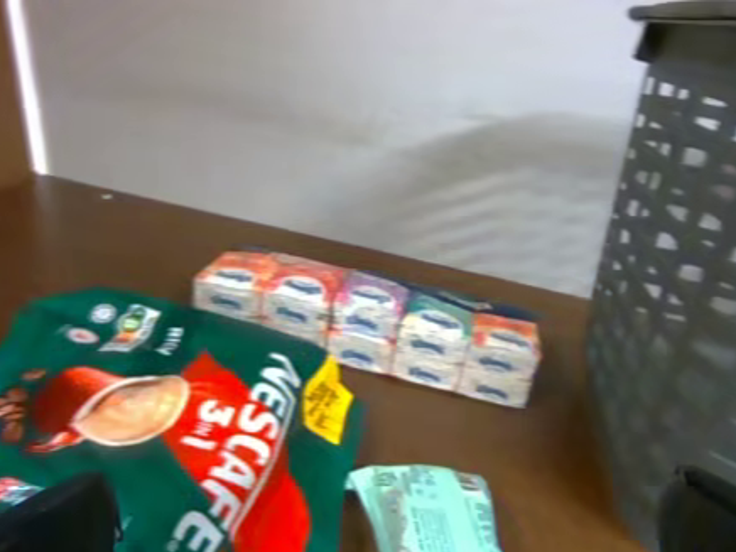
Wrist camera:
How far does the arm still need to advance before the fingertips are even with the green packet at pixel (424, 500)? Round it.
approx. 0.14 m
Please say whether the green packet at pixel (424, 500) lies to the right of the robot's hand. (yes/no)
yes
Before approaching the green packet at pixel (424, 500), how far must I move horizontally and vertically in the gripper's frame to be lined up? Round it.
right 0.01 m; down 0.14 m
